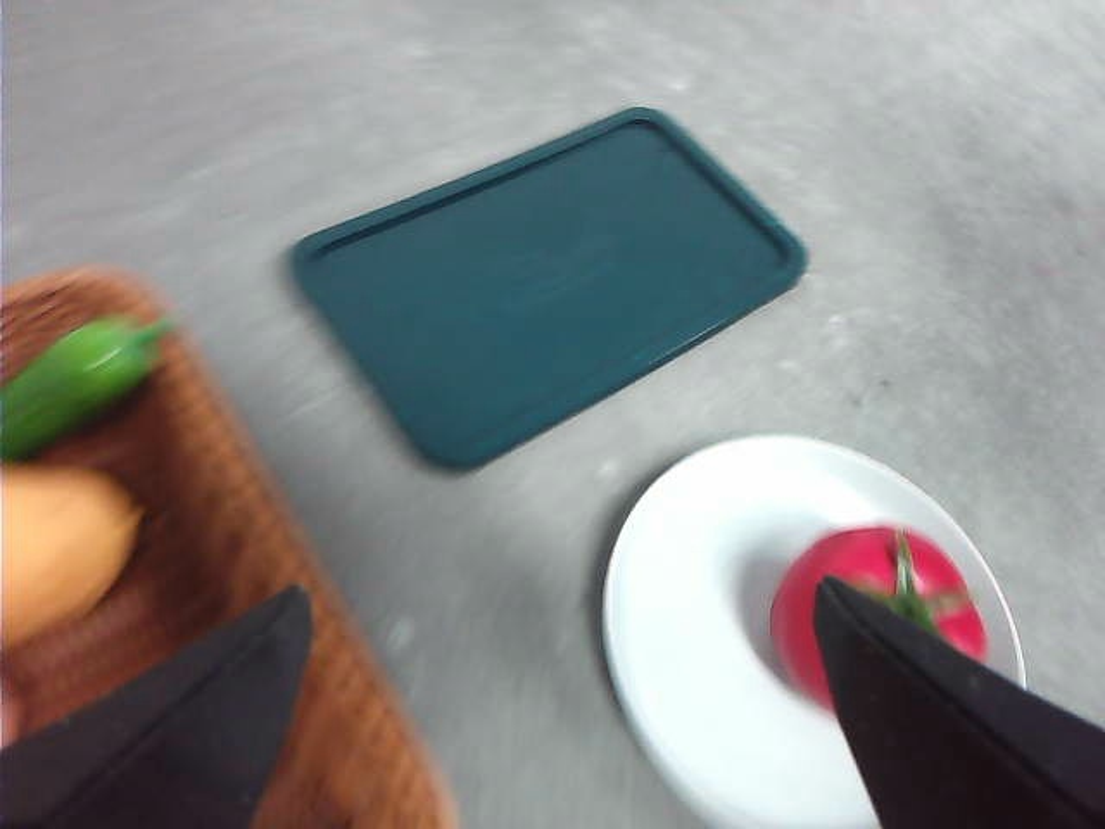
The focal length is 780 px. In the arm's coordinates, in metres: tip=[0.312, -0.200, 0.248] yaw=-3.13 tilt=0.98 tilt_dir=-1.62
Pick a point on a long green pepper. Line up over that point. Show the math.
Long green pepper: pixel (66, 387)
Where the gripper would land: (518, 827)
Gap right in the image ≈ -0.178 m
Gap up in the image ≈ 0.136 m
Image right, in the arm's axes = (cos(yaw), sin(yaw)) = (cos(-3.13), sin(-3.13)) = (-1.000, -0.012)
Image up, in the arm's axes = (-sin(yaw), cos(yaw)) = (0.012, -1.000)
Move = gap right × image right + gap up × image up = -0.178 × (-1.000, -0.012) + 0.136 × (0.012, -1.000) = (0.180, -0.134) m
Target = tip + move = (0.312, -0.200) + (0.180, -0.134) = (0.492, -0.334) m
Length of the move = √(0.180² + (-0.134)²) = 0.224 m
Already lined up (within 0.02 m)? 0.224 ≥ 0.02, so no
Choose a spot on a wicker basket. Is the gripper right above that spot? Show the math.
Wicker basket: pixel (220, 543)
Where the gripper would land: (518, 827)
Gap right in the image ≈ -0.122 m
Gap up in the image ≈ 0.093 m
Image right, in the arm's axes = (cos(yaw), sin(yaw)) = (cos(-3.13), sin(-3.13)) = (-1.000, -0.012)
Image up, in the arm's axes = (-sin(yaw), cos(yaw)) = (0.012, -1.000)
Move = gap right × image right + gap up × image up = -0.122 × (-1.000, -0.012) + 0.093 × (0.012, -1.000) = (0.123, -0.092) m
Target = tip + move = (0.312, -0.200) + (0.123, -0.092) = (0.435, -0.292) m
Length of the move = √(0.123² + (-0.092)²) = 0.154 m
Lined up (within 0.02 m)? 0.154 ≥ 0.02, so no
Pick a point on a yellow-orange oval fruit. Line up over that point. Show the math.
Yellow-orange oval fruit: pixel (71, 518)
Where the gripper would land: (518, 827)
Gap right in the image ≈ -0.164 m
Gap up in the image ≈ 0.087 m
Image right, in the arm's axes = (cos(yaw), sin(yaw)) = (cos(-3.13), sin(-3.13)) = (-1.000, -0.012)
Image up, in the arm's axes = (-sin(yaw), cos(yaw)) = (0.012, -1.000)
Move = gap right × image right + gap up × image up = -0.164 × (-1.000, -0.012) + 0.087 × (0.012, -1.000) = (0.165, -0.085) m
Target = tip + move = (0.312, -0.200) + (0.165, -0.085) = (0.477, -0.285) m
Length of the move = √(0.165² + (-0.085)²) = 0.186 m
Already lined up (within 0.02 m)? 0.186 ≥ 0.02, so no
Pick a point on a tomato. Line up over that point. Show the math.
Tomato: pixel (895, 565)
Where the gripper would land: (518, 827)
Gap right in the image ≈ 0.145 m
Gap up in the image ≈ 0.085 m
Image right, in the arm's axes = (cos(yaw), sin(yaw)) = (cos(-3.13), sin(-3.13)) = (-1.000, -0.012)
Image up, in the arm's axes = (-sin(yaw), cos(yaw)) = (0.012, -1.000)
Move = gap right × image right + gap up × image up = 0.145 × (-1.000, -0.012) + 0.085 × (0.012, -1.000) = (-0.144, -0.087) m
Target = tip + move = (0.312, -0.200) + (-0.144, -0.087) = (0.168, -0.287) m
Length of the move = √((-0.144)² + (-0.087)²) = 0.168 m
Already lined up (within 0.02 m)? 0.168 ≥ 0.02, so no
